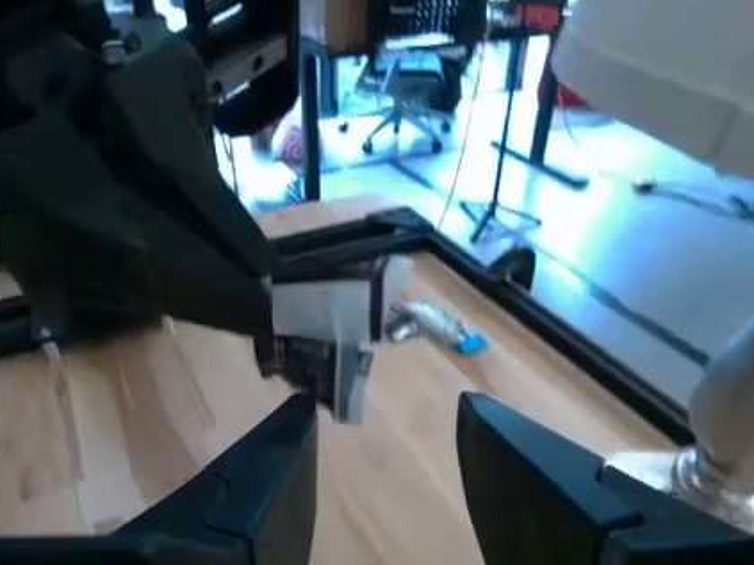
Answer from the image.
Using the camera on my hand, how far up or down is the candy located at (328, 344) from where I point, in cm? Answer: 0.8 up
Is the candy located at (328, 344) on the gripper's right or left side? Answer: left
find the forward offset of the candy located at (328, 344) from the fingertips along the approach axis
Give it in cm. Leave out the unit. Answer: 1.6
